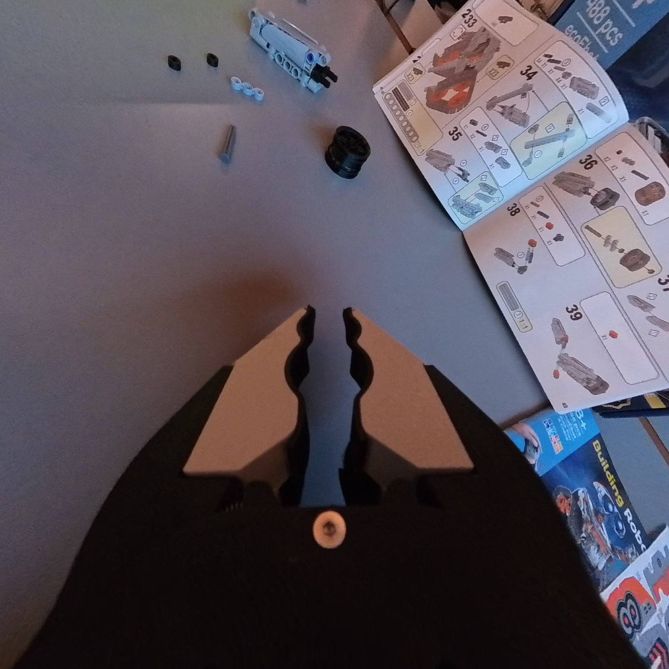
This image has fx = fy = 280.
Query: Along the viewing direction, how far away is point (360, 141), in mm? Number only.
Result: 218
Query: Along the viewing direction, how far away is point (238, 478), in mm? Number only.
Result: 63
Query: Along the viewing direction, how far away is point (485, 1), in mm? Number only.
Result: 248
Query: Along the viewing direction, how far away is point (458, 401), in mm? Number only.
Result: 81
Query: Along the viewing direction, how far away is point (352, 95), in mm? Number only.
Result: 272
